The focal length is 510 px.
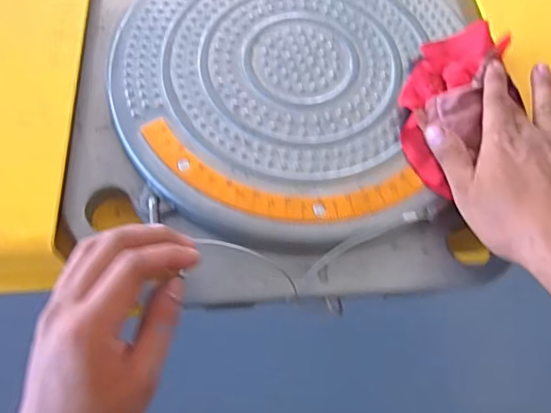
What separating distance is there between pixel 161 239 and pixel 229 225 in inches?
2.64

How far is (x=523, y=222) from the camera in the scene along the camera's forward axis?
1.147ft

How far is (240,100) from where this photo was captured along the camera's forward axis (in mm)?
428

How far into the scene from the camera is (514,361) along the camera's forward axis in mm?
1385

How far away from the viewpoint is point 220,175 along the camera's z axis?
1.305ft

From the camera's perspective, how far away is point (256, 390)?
4.525 ft

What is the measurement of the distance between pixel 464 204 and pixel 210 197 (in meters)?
0.189

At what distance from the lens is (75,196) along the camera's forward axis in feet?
1.332

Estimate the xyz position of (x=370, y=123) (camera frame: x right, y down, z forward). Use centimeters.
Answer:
(8.0, -7.1, 42.7)

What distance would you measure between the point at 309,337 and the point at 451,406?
1.281ft

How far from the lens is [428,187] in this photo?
15.94 inches

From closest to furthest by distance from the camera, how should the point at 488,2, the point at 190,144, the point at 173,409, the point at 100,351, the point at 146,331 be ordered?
the point at 100,351
the point at 146,331
the point at 190,144
the point at 488,2
the point at 173,409

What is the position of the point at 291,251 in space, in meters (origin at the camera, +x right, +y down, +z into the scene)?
(0.011, 0.031, 0.381)

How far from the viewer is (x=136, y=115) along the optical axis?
16.34 inches

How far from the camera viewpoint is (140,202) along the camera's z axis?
0.399 metres

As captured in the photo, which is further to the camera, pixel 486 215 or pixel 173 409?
pixel 173 409

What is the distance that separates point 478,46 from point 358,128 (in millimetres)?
131

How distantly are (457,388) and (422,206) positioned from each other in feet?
3.736

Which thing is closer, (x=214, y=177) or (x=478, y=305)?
(x=214, y=177)

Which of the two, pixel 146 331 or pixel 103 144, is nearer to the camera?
pixel 146 331

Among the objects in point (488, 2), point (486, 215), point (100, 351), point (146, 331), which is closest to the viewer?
point (100, 351)

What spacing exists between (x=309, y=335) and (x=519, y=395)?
54.3cm

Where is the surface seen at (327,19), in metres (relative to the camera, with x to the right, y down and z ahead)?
(0.049, -0.179, 0.469)
